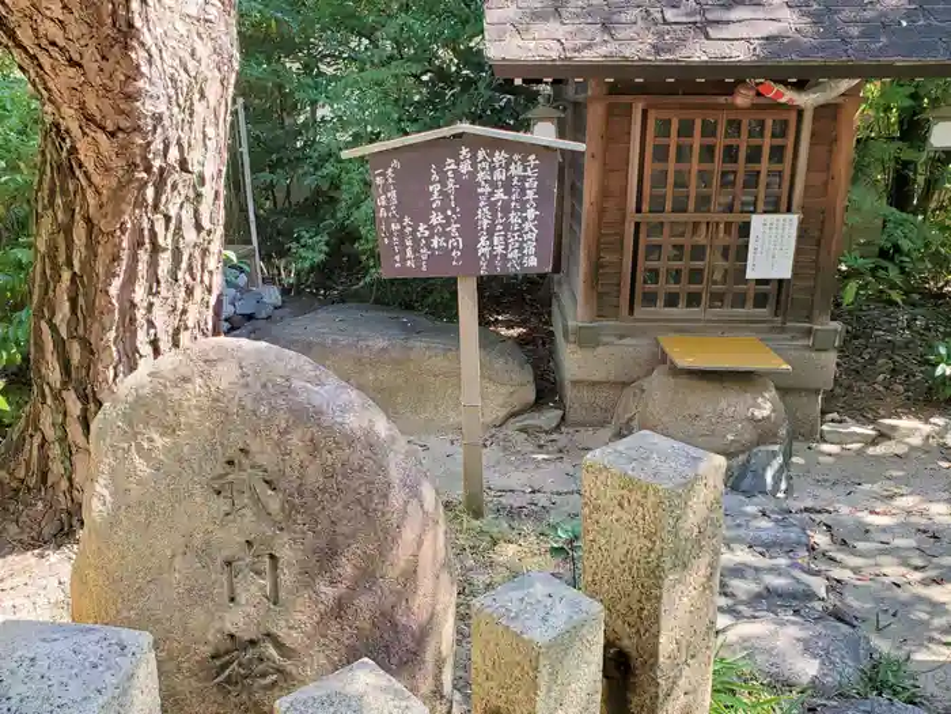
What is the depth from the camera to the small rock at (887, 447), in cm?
660.5
